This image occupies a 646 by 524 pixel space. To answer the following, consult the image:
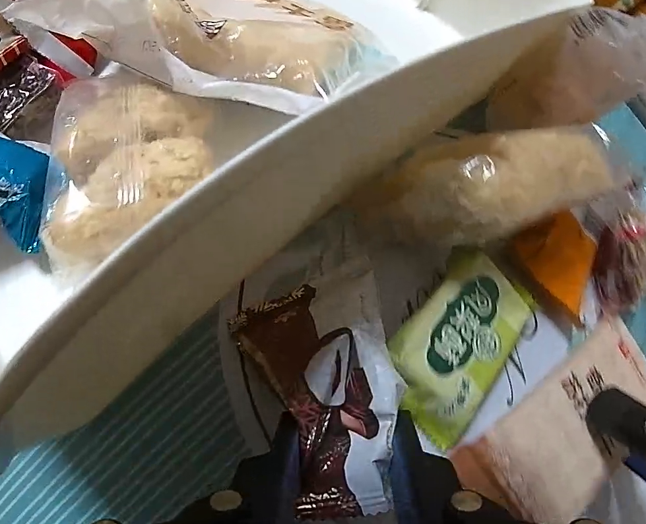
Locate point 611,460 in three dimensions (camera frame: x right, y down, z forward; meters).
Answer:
(0.112, 0.072, 0.114)

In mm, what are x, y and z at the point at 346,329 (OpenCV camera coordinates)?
(6, 18, 108)

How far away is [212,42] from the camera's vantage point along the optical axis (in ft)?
0.530

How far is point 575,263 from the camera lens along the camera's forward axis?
14.3 centimetres

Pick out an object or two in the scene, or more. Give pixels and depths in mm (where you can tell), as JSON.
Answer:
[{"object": "round plate", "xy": [243, 403]}, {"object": "brown-and-white snack packet", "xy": [334, 396], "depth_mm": 99}, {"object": "white tray", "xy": [209, 218]}]

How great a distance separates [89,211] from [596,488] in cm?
24.1

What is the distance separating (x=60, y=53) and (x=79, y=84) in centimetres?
4.0

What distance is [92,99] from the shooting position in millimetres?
189

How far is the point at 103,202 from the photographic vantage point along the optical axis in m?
0.162

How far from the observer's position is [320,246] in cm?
13.0

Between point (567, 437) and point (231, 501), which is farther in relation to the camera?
point (567, 437)

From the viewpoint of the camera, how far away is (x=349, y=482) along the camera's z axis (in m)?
0.095

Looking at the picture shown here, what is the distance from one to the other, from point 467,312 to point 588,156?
2.67 inches

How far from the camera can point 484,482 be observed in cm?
11.0

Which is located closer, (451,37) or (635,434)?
(635,434)

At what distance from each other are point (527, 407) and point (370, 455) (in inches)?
2.46

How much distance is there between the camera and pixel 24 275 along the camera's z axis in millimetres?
180

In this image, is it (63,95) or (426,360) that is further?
(63,95)
